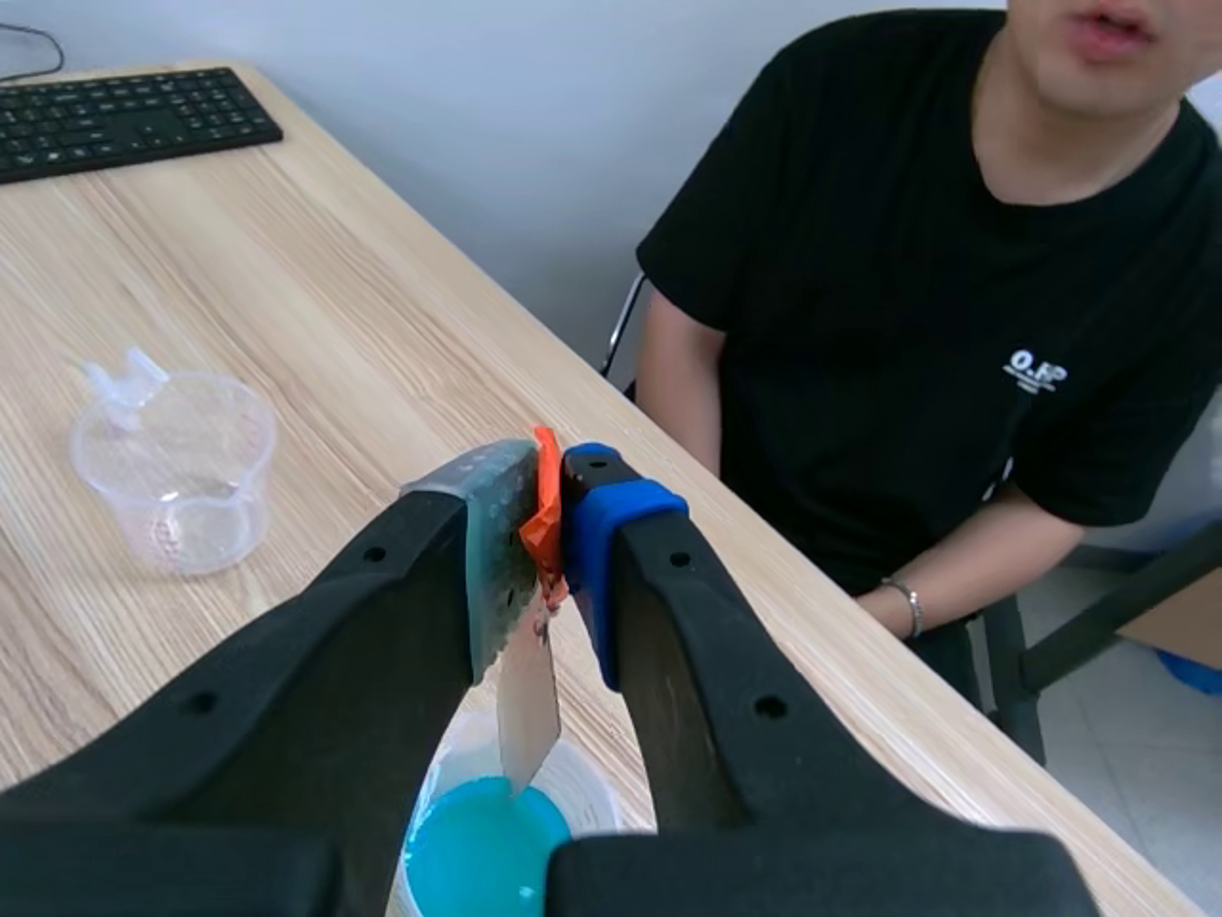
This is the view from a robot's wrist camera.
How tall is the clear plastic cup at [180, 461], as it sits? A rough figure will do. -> 9 cm
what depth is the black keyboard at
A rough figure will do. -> 62 cm
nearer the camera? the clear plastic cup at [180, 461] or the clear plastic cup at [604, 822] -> the clear plastic cup at [604, 822]
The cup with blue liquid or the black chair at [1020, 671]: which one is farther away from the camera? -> the black chair
